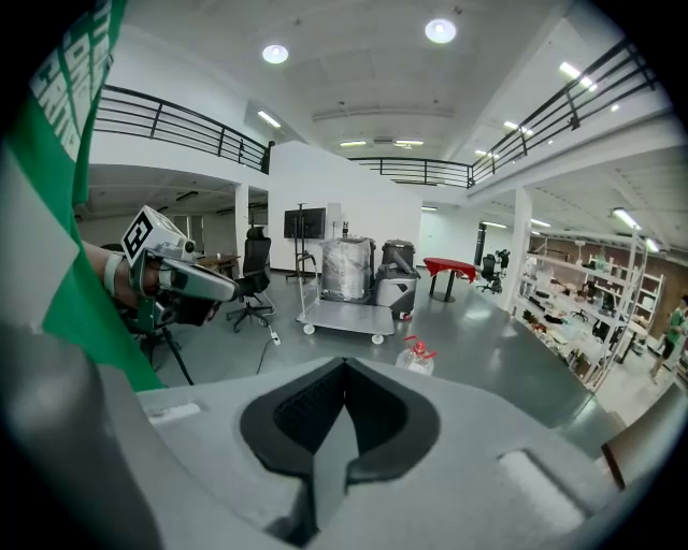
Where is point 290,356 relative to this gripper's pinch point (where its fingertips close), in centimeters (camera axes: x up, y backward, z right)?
(-68.0, -133.3, -51.4)

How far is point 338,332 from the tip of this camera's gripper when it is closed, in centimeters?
185.6

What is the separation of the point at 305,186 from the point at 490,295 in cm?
579.6

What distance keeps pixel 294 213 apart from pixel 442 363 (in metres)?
3.93

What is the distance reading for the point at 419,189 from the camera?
14.286ft

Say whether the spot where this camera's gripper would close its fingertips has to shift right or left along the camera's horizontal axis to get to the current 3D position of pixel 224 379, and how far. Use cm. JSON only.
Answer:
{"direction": "left", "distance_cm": 99.3}

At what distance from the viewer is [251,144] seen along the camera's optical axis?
3391 mm

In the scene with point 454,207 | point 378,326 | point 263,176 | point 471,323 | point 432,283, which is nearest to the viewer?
point 378,326

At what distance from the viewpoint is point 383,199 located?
3.29 metres

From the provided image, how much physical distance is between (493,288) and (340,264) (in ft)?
17.41

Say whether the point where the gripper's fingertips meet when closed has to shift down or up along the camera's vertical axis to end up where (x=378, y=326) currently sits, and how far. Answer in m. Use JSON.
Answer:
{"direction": "down", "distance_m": 0.451}

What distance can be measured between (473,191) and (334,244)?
4375 mm

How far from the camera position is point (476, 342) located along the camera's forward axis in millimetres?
1640

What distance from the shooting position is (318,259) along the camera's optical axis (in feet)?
12.77

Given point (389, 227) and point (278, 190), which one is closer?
point (389, 227)

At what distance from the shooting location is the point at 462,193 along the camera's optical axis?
3.98 m

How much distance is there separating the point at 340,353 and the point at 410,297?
1.17 metres

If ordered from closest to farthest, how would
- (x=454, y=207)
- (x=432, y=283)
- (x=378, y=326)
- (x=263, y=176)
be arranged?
(x=378, y=326)
(x=432, y=283)
(x=263, y=176)
(x=454, y=207)

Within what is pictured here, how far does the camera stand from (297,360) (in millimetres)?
1393

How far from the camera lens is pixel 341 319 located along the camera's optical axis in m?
1.81

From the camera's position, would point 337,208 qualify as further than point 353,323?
Yes

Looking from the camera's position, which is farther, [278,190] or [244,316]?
[278,190]

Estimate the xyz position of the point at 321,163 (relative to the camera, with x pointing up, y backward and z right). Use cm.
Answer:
(279.5, -342.6, -55.9)

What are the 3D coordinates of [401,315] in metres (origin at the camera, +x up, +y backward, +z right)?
(-0.491, -2.156, 0.776)

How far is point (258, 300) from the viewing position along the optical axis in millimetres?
1972

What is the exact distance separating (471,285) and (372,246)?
348.3 cm

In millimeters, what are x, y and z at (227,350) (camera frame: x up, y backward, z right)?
(-725, -1374, -1200)
